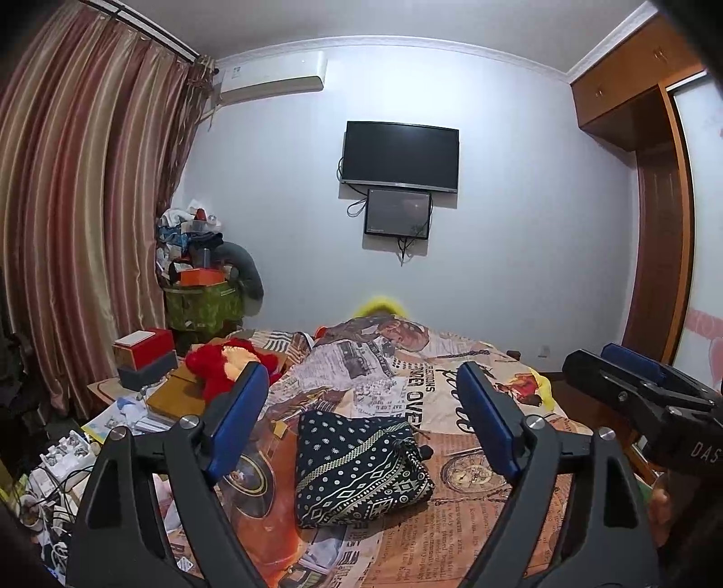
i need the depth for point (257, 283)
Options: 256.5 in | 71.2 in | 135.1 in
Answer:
71.2 in
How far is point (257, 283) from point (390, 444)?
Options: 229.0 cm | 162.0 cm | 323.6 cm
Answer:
162.0 cm
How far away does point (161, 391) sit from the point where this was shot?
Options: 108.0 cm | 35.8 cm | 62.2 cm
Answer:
62.2 cm
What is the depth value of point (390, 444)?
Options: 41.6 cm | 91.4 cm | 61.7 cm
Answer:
41.6 cm
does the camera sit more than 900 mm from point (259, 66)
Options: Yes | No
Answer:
Yes
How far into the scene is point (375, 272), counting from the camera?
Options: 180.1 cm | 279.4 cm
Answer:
180.1 cm
